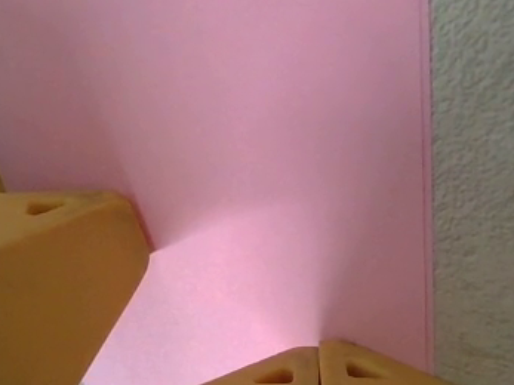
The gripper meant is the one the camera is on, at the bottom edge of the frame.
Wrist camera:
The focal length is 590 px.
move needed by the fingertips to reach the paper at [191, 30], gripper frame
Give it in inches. left 0.7; up 2.1; forward 0.3
